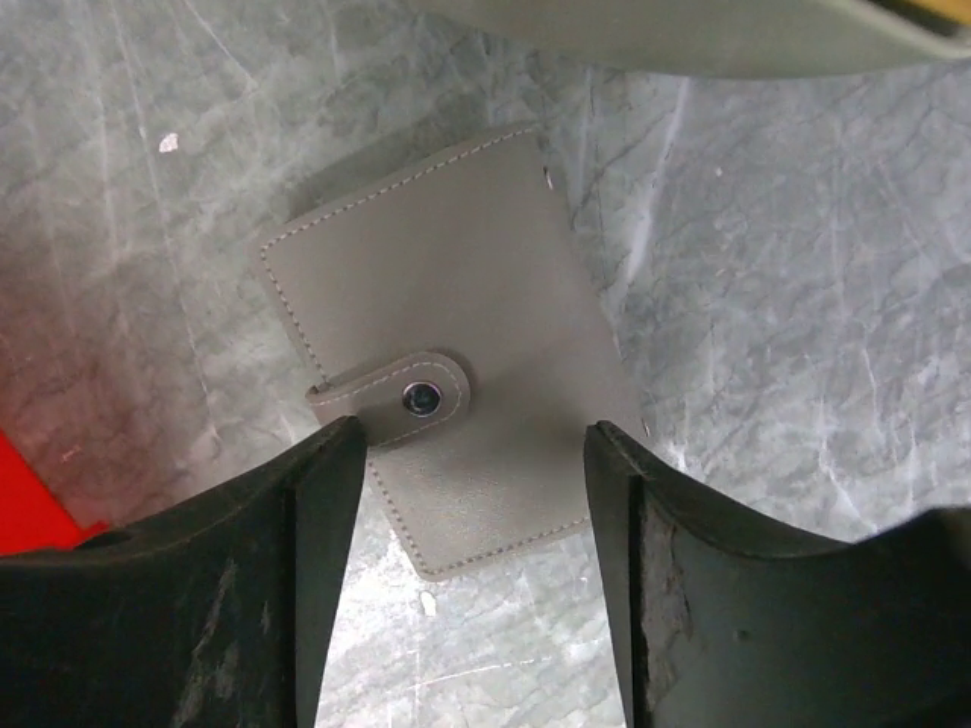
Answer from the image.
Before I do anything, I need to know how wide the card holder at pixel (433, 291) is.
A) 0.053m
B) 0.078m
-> B) 0.078m
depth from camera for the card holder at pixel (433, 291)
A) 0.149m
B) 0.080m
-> A) 0.149m
